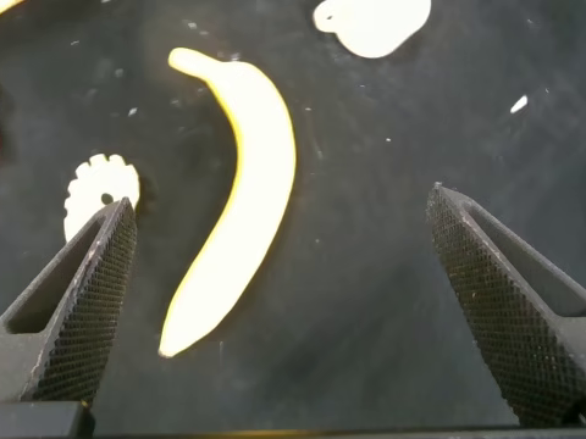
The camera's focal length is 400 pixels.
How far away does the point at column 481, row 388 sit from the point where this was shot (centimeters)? 29.5 centimeters
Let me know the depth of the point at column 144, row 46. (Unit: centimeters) 24.6 centimeters
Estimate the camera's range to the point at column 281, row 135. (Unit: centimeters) 24.2 centimeters
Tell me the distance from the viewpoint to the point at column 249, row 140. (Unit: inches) 9.2 inches
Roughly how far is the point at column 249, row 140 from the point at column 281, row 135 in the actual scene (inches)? 0.8 inches
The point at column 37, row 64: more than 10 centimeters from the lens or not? yes
